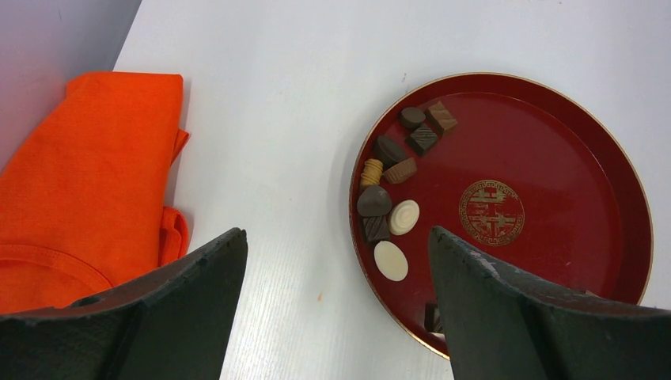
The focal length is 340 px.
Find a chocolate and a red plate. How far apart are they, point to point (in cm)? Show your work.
Chocolate: at (373, 203), depth ≈ 33.2 cm
Red plate: at (529, 150), depth ≈ 37.6 cm
Offset in the image plane ≈ 18.7 cm
Depth offset = 37.6 - 33.2 = 4.4 cm
Straight-line distance = √(offset in the image plane² + depth offset²) = √(18.7² + 4.4²) = 19.2 cm
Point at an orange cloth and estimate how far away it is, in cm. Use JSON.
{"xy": [92, 233], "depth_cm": 31.7}
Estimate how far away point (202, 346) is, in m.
0.100
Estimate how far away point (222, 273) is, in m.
0.116
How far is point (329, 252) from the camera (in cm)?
34.3
